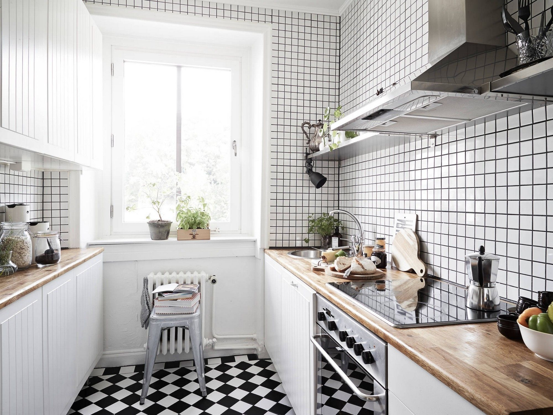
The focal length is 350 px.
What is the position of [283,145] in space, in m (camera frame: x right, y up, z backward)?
(0.05, 0.48, -2.70)

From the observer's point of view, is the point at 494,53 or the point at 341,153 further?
the point at 341,153

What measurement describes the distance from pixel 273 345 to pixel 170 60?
2380 millimetres

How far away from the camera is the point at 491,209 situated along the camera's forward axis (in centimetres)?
135

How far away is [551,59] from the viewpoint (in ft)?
2.51

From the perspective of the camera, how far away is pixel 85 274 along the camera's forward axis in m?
2.15

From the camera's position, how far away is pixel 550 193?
3.67 ft

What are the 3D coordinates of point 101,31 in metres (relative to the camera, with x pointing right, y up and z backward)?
(-1.38, 1.38, -2.74)

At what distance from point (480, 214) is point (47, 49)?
2.03m

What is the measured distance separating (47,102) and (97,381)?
73.0 inches

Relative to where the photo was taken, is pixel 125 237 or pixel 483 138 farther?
pixel 125 237

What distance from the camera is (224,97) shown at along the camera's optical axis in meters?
3.02

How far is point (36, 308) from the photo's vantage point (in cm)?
147

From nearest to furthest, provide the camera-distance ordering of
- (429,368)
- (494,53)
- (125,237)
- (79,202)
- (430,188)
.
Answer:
1. (429,368)
2. (494,53)
3. (430,188)
4. (79,202)
5. (125,237)

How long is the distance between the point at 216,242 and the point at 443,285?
1733 mm

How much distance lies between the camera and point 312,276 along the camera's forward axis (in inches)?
68.0

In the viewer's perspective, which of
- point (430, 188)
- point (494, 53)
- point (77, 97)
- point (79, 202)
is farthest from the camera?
point (79, 202)

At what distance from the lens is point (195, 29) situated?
8.72 feet

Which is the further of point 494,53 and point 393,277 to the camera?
point 393,277

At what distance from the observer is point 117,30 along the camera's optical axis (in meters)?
2.71

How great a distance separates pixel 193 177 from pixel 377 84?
5.28 ft

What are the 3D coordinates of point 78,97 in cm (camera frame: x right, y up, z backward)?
(-116, 65, -204)

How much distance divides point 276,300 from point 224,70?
1985 mm
